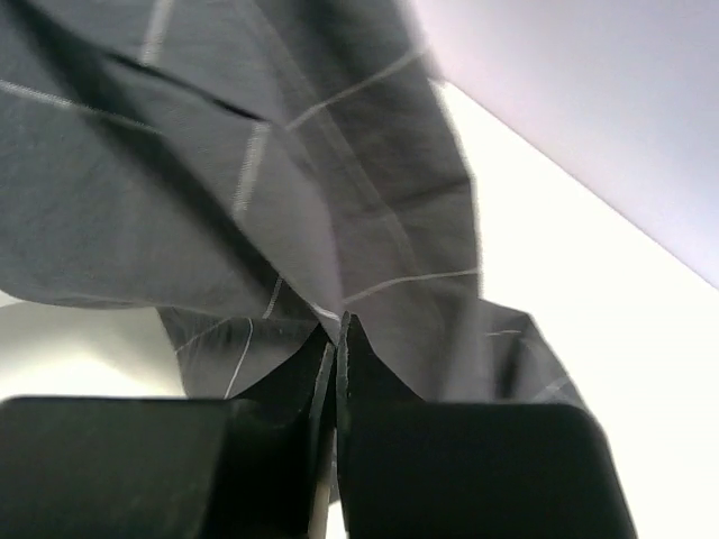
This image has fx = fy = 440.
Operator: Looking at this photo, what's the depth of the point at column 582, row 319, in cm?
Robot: about 38.1 cm
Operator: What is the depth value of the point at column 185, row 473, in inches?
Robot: about 1.2 in
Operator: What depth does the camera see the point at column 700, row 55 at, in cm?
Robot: about 28.3 cm
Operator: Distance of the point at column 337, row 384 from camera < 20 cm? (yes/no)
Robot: yes
